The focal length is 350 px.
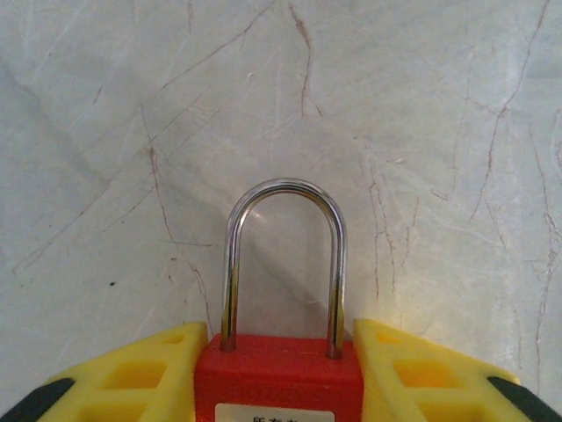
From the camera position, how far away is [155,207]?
99mm

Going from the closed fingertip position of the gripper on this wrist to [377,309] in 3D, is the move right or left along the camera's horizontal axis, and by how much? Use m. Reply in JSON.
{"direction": "right", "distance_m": 0.027}

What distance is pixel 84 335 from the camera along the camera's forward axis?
0.342ft

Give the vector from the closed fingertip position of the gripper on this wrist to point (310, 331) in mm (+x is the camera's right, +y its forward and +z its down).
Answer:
(9, 3, -2)

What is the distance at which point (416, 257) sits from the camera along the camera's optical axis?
0.301 ft

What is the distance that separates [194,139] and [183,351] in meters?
0.06

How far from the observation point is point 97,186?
0.331 feet

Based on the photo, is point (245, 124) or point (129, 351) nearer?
point (129, 351)

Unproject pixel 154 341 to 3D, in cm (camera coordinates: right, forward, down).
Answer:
(-2.8, 7.8, 3.0)

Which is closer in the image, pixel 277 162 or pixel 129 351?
pixel 129 351

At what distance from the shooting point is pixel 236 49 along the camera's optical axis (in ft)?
0.31

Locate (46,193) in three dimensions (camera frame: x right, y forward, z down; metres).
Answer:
(-0.069, 0.103, -0.006)

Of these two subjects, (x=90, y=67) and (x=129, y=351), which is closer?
(x=129, y=351)

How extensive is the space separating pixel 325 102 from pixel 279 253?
4.3cm

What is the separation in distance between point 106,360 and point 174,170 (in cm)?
5.1

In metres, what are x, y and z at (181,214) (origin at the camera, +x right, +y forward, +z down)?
(-0.027, 0.099, 0.001)

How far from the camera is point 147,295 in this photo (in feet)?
0.33

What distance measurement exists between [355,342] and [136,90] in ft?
0.29

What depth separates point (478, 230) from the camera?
0.09 m

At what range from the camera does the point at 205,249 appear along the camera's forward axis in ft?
0.32

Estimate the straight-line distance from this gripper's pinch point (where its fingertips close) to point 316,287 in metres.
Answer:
0.02

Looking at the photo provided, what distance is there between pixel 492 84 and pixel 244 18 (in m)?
0.07

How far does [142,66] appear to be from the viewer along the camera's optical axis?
0.10 meters

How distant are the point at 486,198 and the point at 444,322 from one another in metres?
0.04
